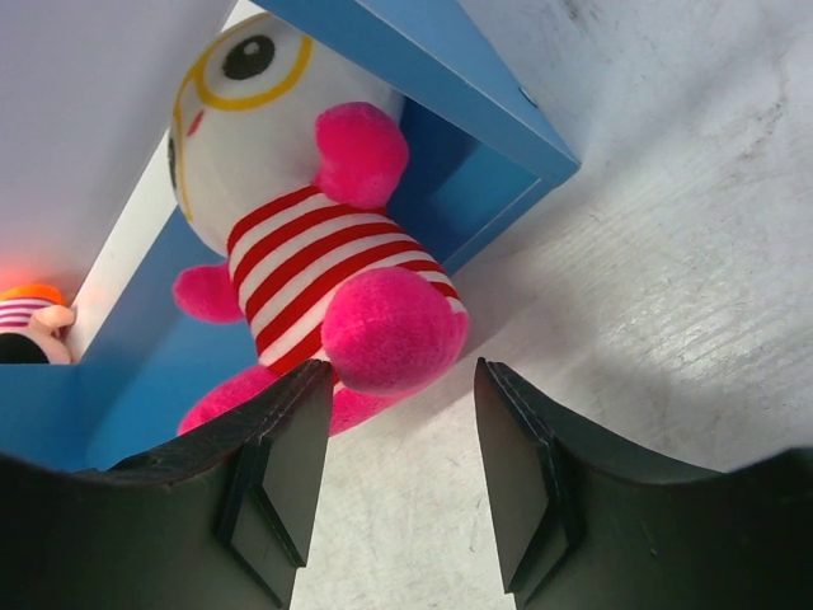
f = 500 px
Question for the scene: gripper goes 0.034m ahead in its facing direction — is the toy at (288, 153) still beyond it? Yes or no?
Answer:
Yes
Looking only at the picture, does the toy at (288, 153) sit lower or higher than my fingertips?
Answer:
Higher
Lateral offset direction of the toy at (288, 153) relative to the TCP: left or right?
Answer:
Left
